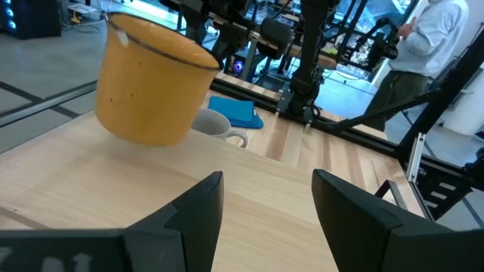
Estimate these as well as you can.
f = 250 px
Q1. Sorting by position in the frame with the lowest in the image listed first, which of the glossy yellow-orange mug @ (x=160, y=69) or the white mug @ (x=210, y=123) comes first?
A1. the white mug

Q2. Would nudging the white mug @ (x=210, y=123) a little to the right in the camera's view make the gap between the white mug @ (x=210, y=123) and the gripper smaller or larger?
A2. smaller

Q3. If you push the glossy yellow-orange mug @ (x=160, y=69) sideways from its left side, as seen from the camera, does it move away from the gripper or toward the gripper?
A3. toward the gripper

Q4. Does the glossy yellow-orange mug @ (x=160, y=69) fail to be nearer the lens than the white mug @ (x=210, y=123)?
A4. no

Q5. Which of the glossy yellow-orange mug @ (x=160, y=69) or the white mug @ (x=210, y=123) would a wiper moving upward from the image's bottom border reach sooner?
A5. the white mug

